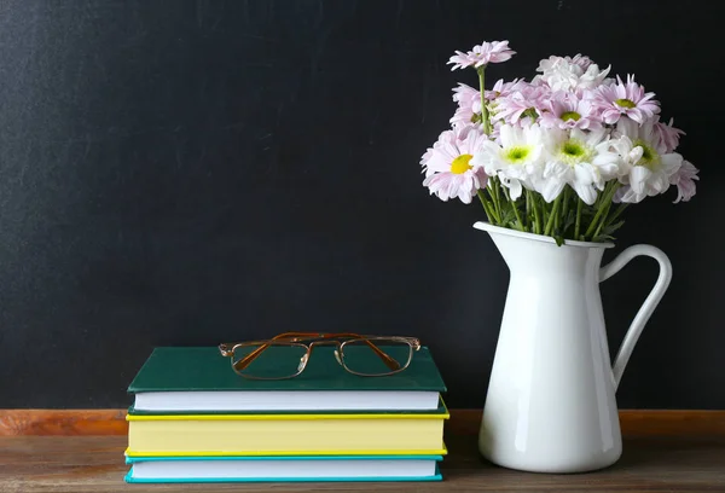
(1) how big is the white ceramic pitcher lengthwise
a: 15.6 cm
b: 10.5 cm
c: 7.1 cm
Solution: a
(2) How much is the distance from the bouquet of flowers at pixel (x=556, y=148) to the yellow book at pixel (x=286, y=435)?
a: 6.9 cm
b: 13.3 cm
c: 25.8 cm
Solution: c
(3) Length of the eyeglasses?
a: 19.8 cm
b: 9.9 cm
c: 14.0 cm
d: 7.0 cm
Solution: c
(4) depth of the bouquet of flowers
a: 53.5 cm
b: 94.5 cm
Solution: b
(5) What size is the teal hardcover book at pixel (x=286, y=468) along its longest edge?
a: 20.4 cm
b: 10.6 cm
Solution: a
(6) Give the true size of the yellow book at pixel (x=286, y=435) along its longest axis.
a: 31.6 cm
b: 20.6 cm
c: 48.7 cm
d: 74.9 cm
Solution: b
